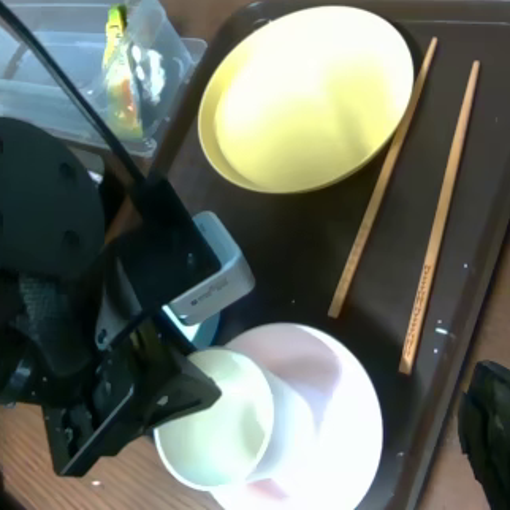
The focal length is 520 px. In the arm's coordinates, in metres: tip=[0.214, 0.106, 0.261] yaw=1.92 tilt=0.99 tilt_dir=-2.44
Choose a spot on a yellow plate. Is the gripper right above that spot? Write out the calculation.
Yellow plate: pixel (306, 95)
Going straight down, the gripper lands at: (412, 463)
Offset right in the image: about -0.036 m
Offset up in the image: about 0.288 m
Image right, in the arm's axes = (cos(yaw), sin(yaw)) = (cos(1.92), sin(1.92)) = (-0.342, 0.940)
Image up, in the arm's axes = (-sin(yaw), cos(yaw)) = (-0.940, -0.342)
Move = offset right * image right + offset up * image up = -0.036 * (-0.342, 0.940) + 0.288 * (-0.940, -0.342) = (-0.258, -0.132) m
Goal = tip + move = (0.214, 0.106) + (-0.258, -0.132) = (-0.044, -0.026) m
Length of the move = sqrt((-0.258)^2 + (-0.132)^2) = 0.290 m
Lined up (within 0.02 m)? 0.290 >= 0.02, so no
